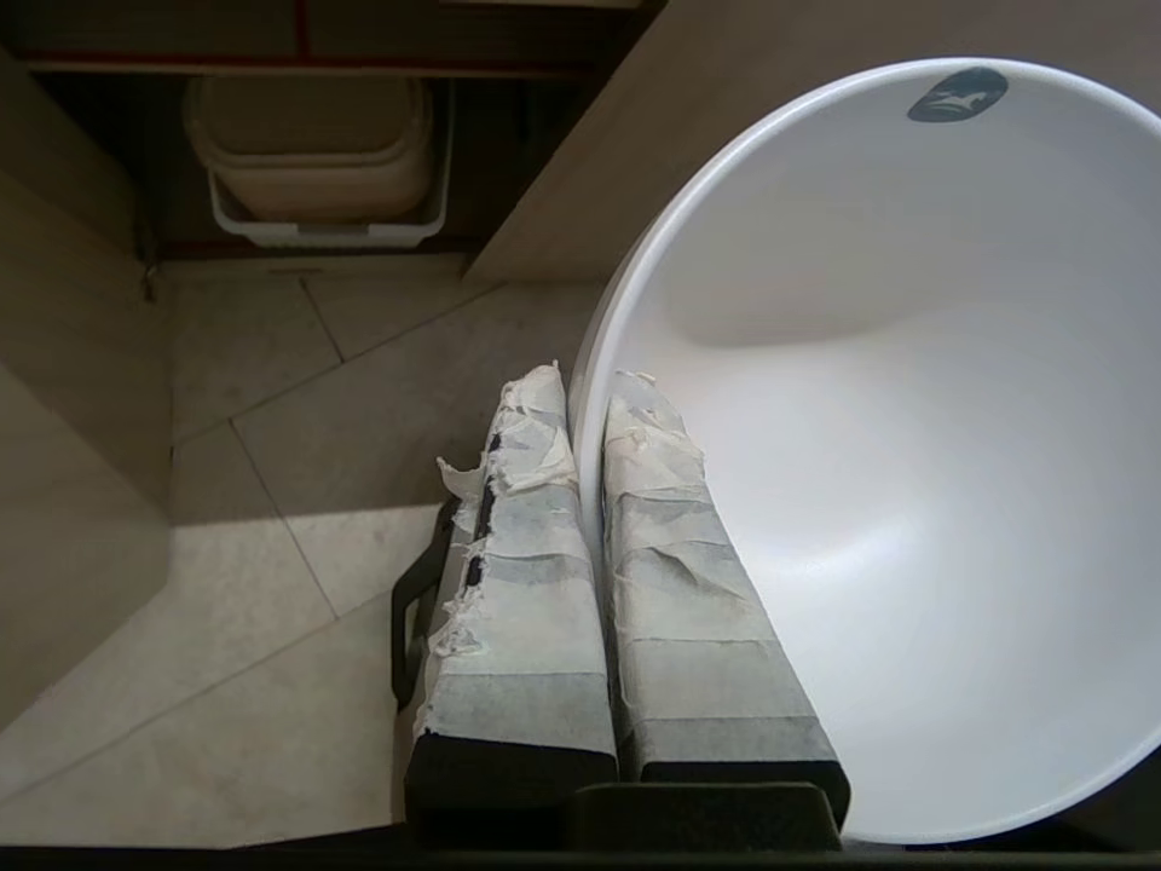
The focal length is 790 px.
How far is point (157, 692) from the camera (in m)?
1.116
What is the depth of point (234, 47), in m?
0.649
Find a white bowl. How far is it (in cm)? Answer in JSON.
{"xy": [943, 306], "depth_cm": 16.3}
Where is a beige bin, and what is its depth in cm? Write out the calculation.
Pixel: (308, 143)
Edge pixels: (195, 149), (432, 149)
Apparent size = 432 - 195 = 237 px
Actual size ≈ 22.7 cm
Distance = focal length * actual size / apparent size = 790 * 22.7 / 237 = 75.7 cm
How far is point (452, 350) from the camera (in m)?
1.173
